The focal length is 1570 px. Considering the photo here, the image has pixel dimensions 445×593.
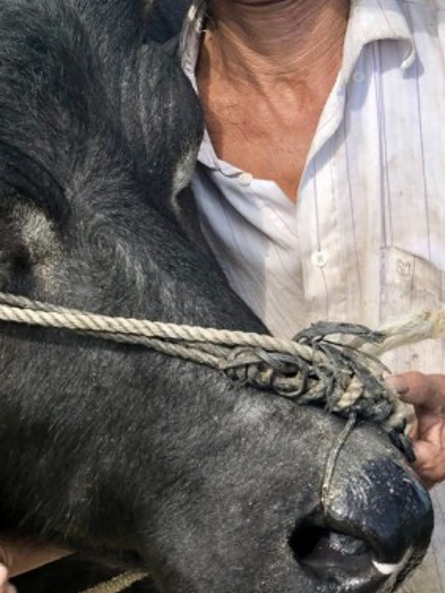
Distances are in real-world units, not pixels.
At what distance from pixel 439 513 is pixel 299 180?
1.73 feet

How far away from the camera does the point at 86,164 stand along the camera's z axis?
2.08 m

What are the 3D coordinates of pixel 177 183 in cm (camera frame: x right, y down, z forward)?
(-6, -16, 222)

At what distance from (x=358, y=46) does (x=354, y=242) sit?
0.27 m

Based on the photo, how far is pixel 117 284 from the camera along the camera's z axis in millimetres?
2041

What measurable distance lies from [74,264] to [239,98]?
1.43 ft

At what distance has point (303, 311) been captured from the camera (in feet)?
7.65

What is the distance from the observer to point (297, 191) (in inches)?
88.6

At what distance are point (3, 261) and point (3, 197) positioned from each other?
0.08m

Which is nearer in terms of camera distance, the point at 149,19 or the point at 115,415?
the point at 115,415

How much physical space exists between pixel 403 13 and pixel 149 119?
0.39 meters

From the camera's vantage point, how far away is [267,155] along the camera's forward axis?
229cm

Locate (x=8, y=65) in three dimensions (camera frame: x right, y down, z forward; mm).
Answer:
(-287, -310, 2087)

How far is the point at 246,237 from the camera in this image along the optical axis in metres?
2.32

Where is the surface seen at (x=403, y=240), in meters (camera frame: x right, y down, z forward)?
(0.25, -0.08, 2.24)

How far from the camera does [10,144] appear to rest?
6.69 feet

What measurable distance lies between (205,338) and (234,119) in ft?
1.52

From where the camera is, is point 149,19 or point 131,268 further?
point 149,19

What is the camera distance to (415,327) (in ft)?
6.88

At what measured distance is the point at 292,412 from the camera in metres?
1.97
